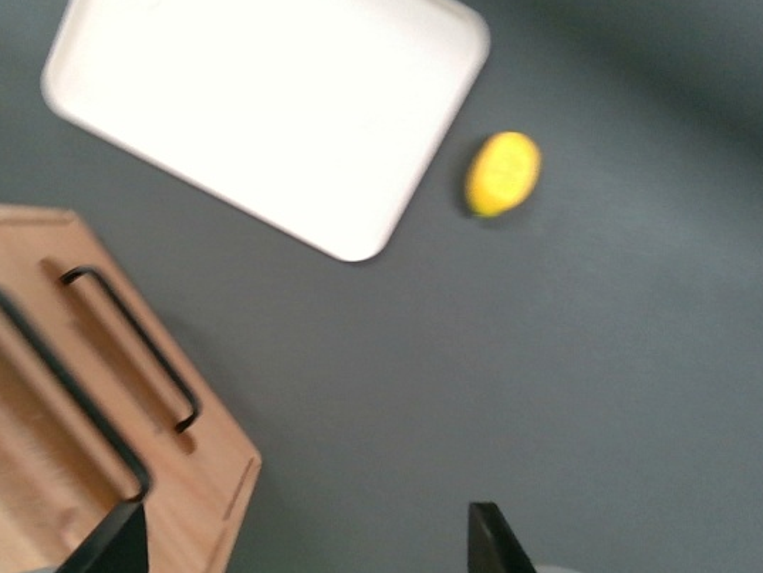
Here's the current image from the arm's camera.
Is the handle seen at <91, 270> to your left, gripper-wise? Yes
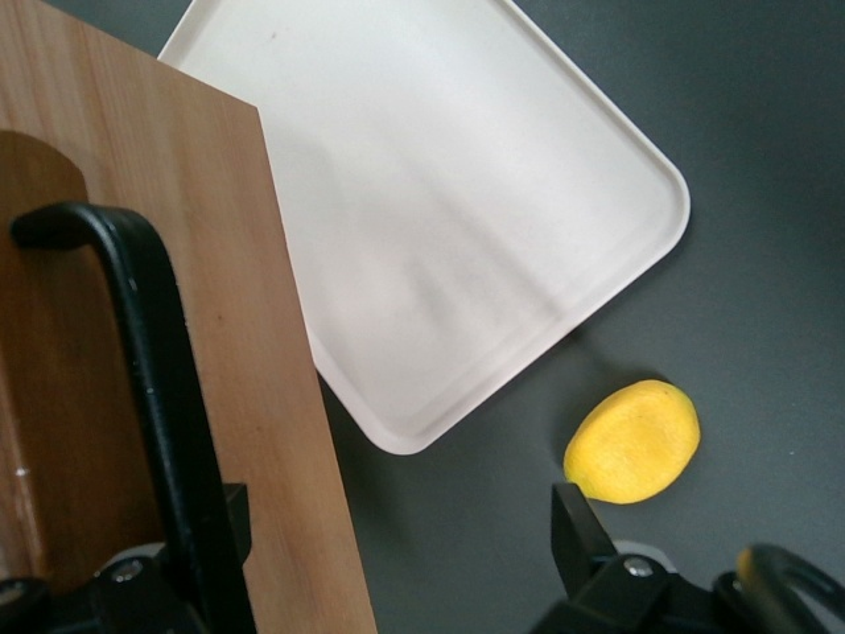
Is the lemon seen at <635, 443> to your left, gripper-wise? No
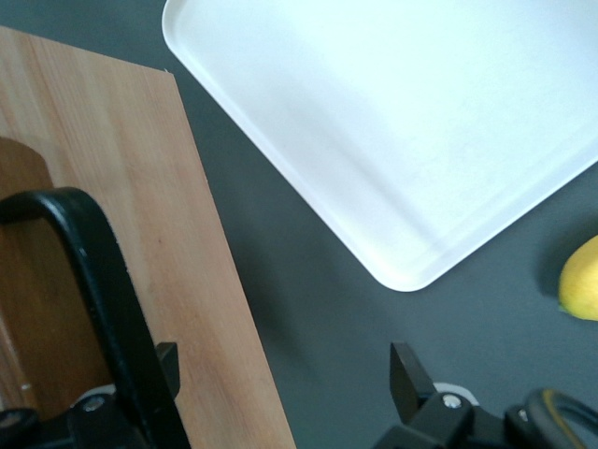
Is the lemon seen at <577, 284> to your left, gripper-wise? No
